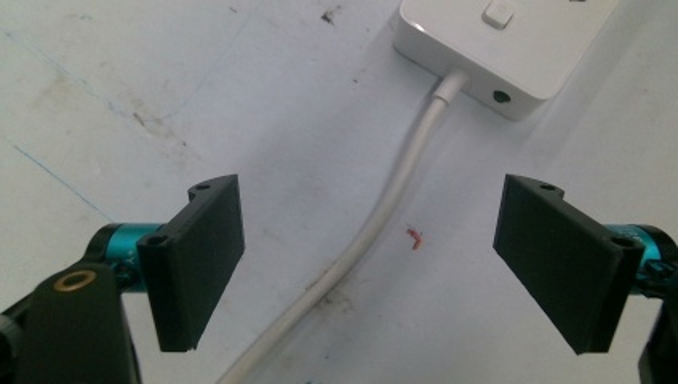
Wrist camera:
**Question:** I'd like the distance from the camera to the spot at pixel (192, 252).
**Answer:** Approximately 7.8 centimeters.

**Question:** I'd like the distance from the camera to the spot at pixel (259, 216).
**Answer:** Approximately 19.0 centimeters.

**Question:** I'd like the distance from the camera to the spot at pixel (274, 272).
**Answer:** Approximately 18.5 centimeters.

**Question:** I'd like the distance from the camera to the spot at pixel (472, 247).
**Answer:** Approximately 17.9 centimeters.

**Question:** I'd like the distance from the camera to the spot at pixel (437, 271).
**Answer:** Approximately 17.9 centimeters.

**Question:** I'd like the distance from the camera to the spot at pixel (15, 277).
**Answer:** Approximately 19.7 centimeters.

